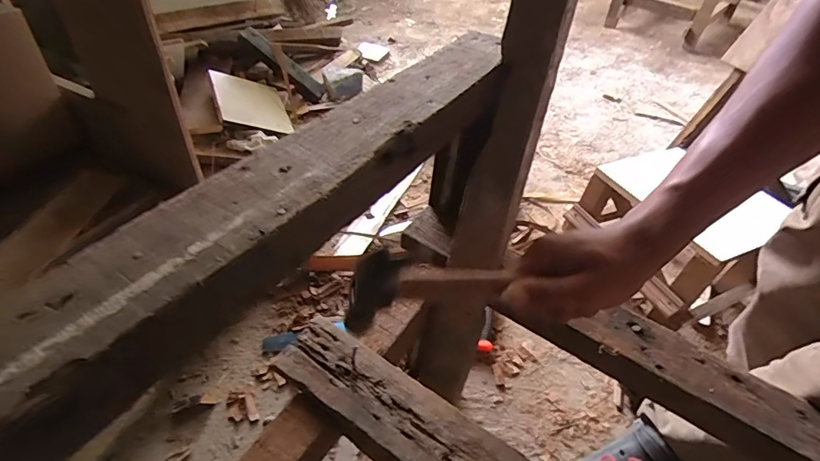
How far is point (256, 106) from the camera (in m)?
1.26
